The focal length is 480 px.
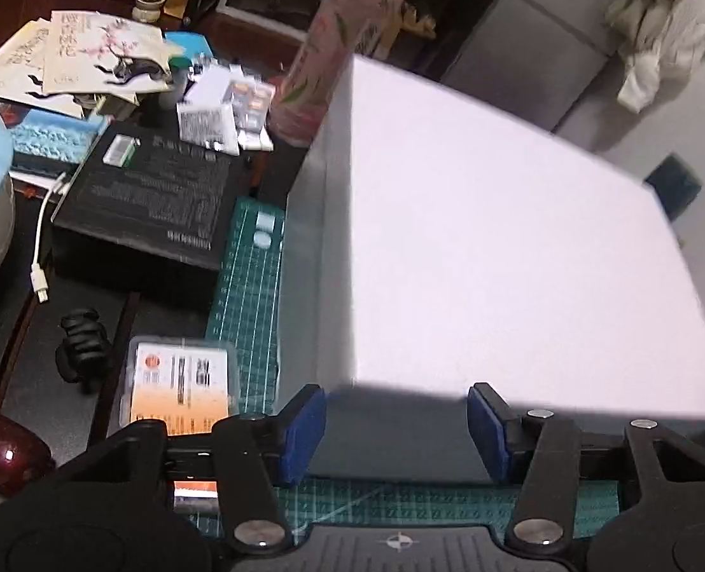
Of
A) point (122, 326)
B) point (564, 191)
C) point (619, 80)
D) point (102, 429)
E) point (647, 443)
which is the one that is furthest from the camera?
point (619, 80)

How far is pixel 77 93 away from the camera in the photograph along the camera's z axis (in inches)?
10.99

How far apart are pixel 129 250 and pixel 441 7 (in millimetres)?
1896

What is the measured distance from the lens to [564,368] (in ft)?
0.627

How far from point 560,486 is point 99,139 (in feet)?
0.974

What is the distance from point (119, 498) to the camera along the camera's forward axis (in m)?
0.065

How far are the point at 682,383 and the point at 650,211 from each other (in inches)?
6.49

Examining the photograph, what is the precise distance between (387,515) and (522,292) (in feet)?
0.454

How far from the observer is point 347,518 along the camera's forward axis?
0.226m

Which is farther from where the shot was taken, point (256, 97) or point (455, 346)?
point (256, 97)

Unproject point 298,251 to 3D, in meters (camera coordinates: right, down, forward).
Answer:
(-0.031, -0.019, 0.270)

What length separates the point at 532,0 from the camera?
4.228 ft

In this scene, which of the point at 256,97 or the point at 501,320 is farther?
the point at 256,97

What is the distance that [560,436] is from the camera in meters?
0.087

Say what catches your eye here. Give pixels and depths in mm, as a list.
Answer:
- card case (182, 381): 207 mm
- white box (516, 247): 228 mm

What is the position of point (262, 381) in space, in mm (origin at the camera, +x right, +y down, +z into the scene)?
(-50, 52, 256)

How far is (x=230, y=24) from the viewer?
163.1 cm

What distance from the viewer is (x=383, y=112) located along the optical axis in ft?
0.839
